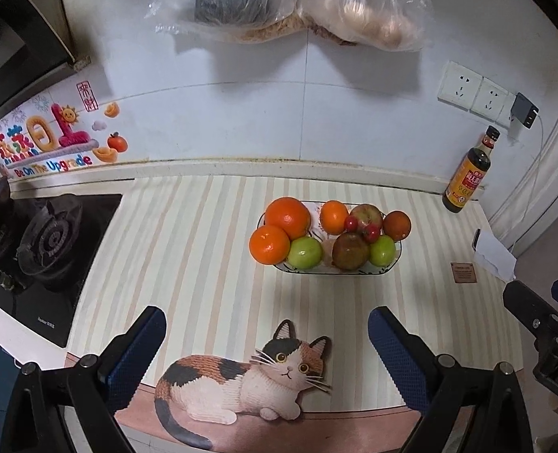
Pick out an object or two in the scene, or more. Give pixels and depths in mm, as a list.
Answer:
- brown fruit (350, 250): 388 mm

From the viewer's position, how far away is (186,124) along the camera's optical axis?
0.467 metres

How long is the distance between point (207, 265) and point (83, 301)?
0.928 ft

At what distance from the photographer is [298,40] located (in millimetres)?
320

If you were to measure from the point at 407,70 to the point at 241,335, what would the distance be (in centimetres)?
53.7

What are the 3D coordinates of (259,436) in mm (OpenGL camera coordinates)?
(-23, -306, -266)

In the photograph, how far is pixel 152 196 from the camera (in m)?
0.531

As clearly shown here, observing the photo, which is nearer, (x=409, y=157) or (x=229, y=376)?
(x=229, y=376)

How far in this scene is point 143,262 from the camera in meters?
0.431

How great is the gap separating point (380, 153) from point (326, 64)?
236mm

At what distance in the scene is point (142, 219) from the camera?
493 millimetres

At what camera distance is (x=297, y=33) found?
309 millimetres

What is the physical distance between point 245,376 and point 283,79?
49.3 cm

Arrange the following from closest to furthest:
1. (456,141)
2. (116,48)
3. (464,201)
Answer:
1. (116,48)
2. (456,141)
3. (464,201)

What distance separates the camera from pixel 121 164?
549mm

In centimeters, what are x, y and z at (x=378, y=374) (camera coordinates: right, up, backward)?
(16.2, -23.3, -32.2)

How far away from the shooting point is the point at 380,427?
267 mm
